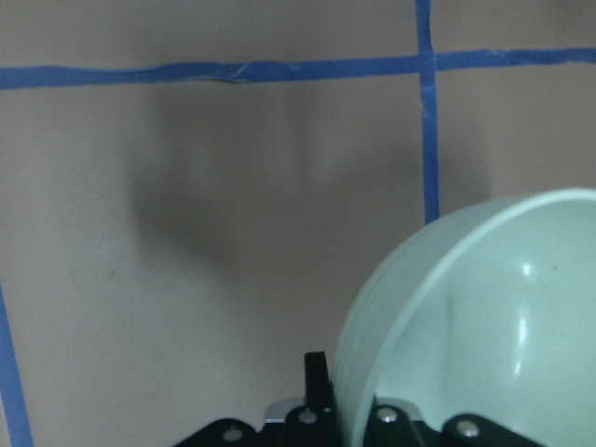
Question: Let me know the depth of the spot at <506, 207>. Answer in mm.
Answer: Approx. 143 mm.

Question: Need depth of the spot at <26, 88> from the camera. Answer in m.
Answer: Approx. 0.201 m.

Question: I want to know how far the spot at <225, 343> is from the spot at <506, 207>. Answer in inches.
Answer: Approx. 6.5 in.

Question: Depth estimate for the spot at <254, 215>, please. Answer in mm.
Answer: Approx. 238 mm.

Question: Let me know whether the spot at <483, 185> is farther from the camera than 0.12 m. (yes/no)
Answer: Yes.

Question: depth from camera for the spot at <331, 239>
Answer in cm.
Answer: Approx. 25.1 cm.

